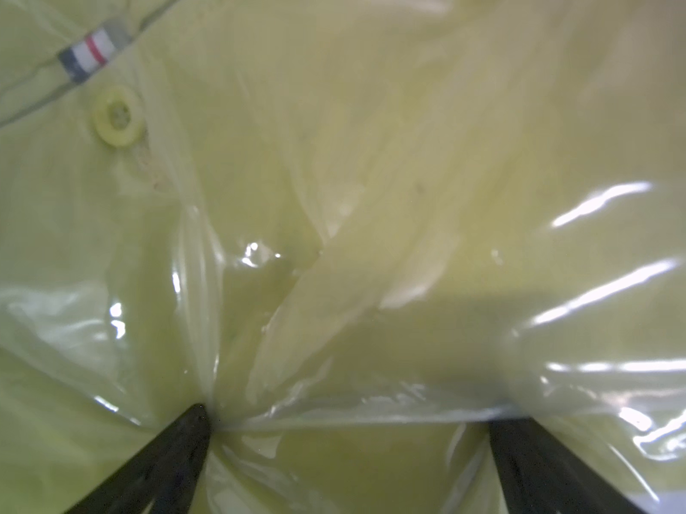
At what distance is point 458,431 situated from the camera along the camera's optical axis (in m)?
0.094

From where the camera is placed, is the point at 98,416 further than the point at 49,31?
Yes

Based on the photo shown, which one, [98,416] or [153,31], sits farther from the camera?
[98,416]

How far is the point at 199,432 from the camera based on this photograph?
0.299 feet

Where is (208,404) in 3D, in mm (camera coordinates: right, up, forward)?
(-45, -46, 98)

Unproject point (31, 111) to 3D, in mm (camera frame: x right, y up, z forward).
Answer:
(-86, 38, 82)

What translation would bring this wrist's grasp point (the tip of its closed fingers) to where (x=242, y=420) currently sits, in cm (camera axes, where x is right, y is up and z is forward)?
(-3.7, -0.2, 0.2)

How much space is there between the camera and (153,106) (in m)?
0.079

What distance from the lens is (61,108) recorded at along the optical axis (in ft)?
0.268

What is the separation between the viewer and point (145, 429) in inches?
4.01

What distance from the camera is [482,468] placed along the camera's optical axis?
0.307ft

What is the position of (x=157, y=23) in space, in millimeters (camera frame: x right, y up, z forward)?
(-49, 59, 78)

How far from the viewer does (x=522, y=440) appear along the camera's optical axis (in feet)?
0.253

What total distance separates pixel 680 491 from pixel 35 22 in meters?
0.224

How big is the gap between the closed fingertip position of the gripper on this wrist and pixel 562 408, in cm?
6.6

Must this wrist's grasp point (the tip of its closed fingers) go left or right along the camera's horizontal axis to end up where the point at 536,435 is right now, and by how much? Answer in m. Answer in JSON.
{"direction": "right", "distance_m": 0.048}

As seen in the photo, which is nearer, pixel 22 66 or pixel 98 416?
pixel 22 66

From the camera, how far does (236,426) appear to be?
0.098 m

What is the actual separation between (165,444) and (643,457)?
139 millimetres

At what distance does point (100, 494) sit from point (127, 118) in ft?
0.276

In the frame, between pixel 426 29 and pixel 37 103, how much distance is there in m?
0.107

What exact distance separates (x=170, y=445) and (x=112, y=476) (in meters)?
0.013

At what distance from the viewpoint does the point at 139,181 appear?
0.082 m

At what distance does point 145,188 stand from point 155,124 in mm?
17
